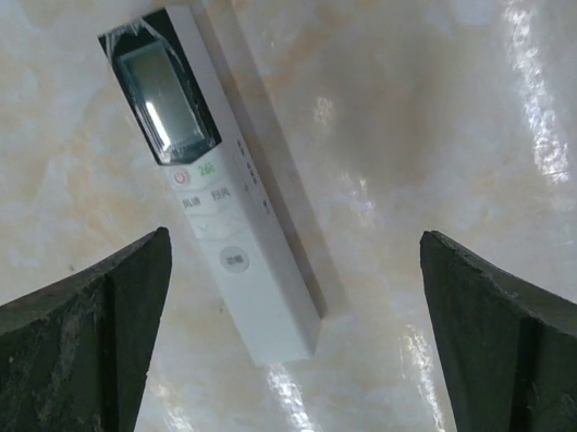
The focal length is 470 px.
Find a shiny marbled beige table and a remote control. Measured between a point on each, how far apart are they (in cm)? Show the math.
Shiny marbled beige table: pixel (520, 73), depth ≈ 16.8 cm
Remote control: pixel (210, 225), depth ≈ 18.6 cm
Gap in the image plane ≈ 12.8 cm
Depth gap = 18.6 - 16.8 = 1.8 cm
Total distance = √(gap in the image plane² + depth gap²) = √(12.8² + 1.8²) = 12.9 cm
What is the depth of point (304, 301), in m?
0.207
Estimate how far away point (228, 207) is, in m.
0.181
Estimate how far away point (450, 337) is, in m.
0.120
